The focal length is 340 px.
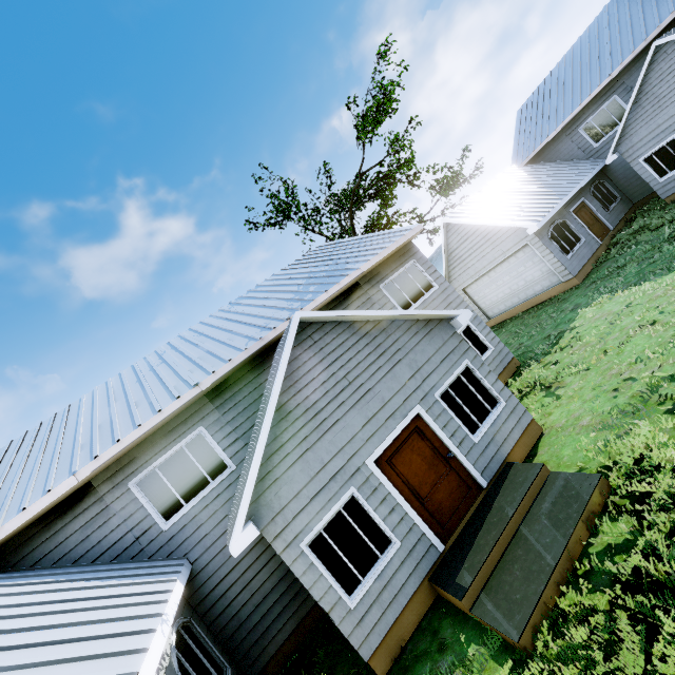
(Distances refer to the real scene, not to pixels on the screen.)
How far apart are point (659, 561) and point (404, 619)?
3976 mm

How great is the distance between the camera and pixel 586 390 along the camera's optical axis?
8.27 metres

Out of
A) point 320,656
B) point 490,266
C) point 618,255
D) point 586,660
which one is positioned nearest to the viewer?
point 586,660

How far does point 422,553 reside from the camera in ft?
20.9

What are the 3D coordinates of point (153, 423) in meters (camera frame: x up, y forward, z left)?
(-2.01, 7.88, 4.29)

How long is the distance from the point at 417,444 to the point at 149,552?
6.46m

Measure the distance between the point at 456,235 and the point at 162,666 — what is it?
19.3 metres

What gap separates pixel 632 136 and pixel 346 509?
19625 millimetres

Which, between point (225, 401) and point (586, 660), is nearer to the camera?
point (586, 660)

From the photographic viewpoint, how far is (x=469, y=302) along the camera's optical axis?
20438 mm

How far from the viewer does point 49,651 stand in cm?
411

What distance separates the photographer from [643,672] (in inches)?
144

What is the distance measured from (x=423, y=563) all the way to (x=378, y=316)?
491cm

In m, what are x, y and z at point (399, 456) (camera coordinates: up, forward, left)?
(-2.44, 6.93, -1.27)

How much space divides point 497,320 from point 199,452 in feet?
57.5

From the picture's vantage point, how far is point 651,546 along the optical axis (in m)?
4.62

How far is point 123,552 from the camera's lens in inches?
294

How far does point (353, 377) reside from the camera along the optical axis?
280 inches

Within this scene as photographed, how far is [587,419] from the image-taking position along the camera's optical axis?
7387mm

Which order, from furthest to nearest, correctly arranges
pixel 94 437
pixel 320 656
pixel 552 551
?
1. pixel 94 437
2. pixel 320 656
3. pixel 552 551

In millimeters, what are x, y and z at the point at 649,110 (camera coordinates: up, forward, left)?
(9481, 14078, -13000)

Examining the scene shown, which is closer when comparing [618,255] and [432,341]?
[432,341]
